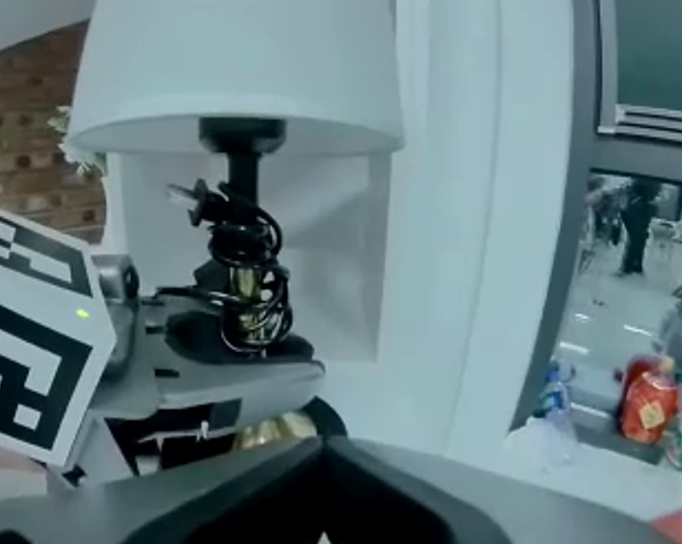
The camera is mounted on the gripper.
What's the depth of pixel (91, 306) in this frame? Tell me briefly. Looks like 101 millimetres.
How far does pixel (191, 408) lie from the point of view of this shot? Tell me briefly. About 135 millimetres from the camera.
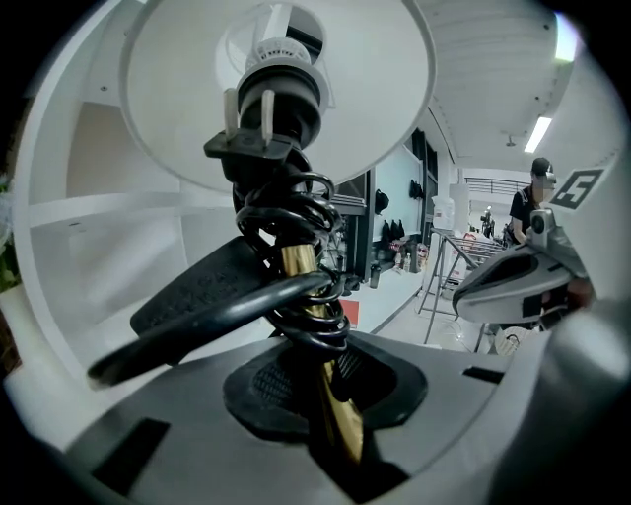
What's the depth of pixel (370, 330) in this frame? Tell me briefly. Looks like 1102 millimetres.
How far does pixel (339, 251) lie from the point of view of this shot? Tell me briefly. About 1499 millimetres from the camera.
